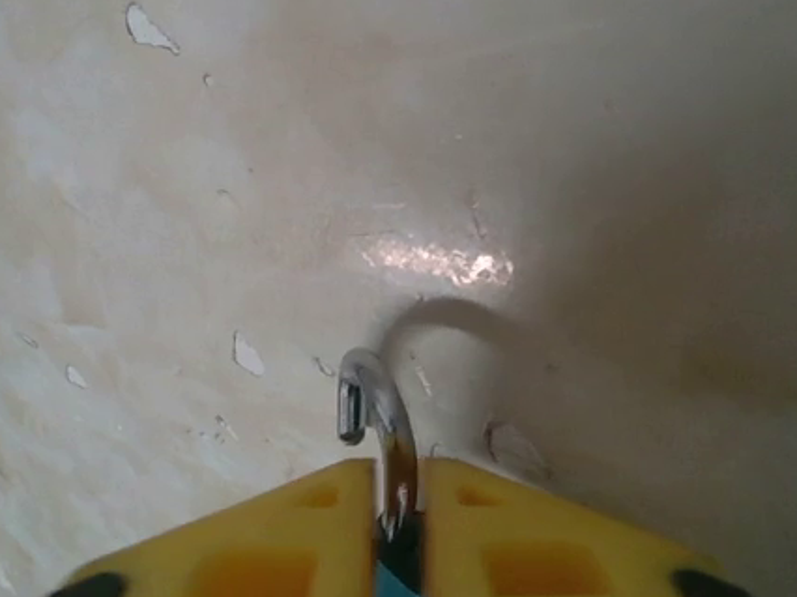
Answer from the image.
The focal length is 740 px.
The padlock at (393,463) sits 0.4 centimeters from the gripper's fingertips.
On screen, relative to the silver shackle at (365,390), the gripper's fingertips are lower.
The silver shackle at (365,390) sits 1.6 centimeters from the gripper's fingertips.
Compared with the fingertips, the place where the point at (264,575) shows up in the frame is lower.
